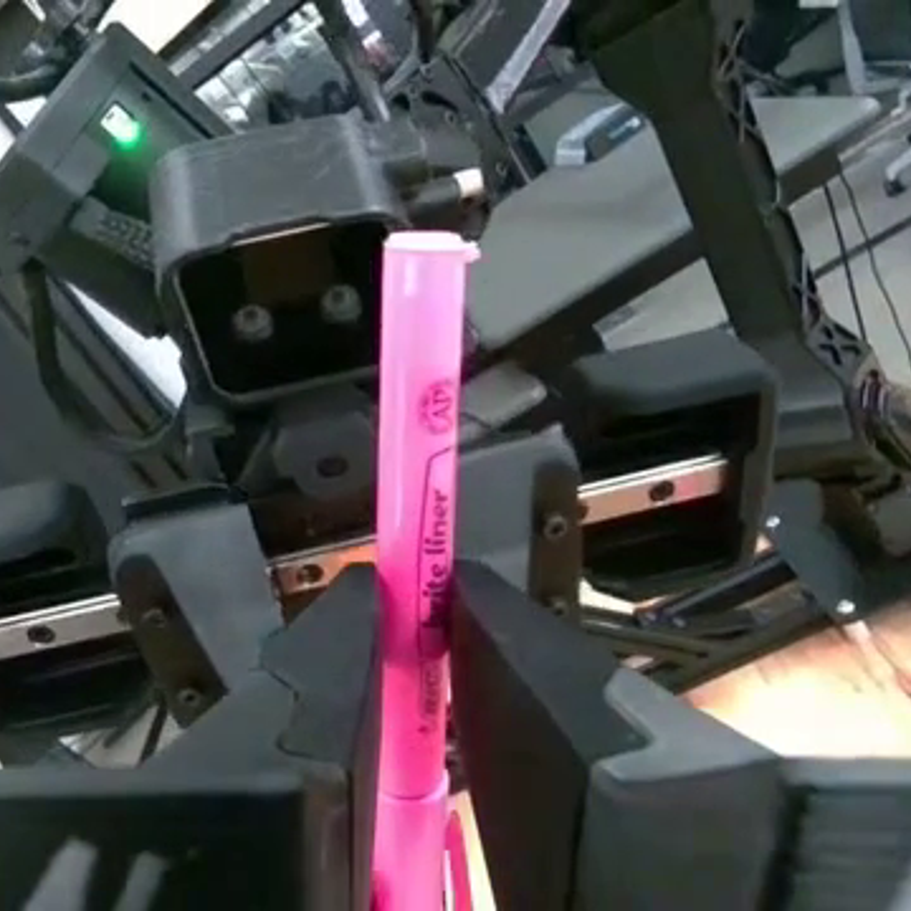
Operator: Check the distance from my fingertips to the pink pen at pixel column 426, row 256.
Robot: 44 millimeters.
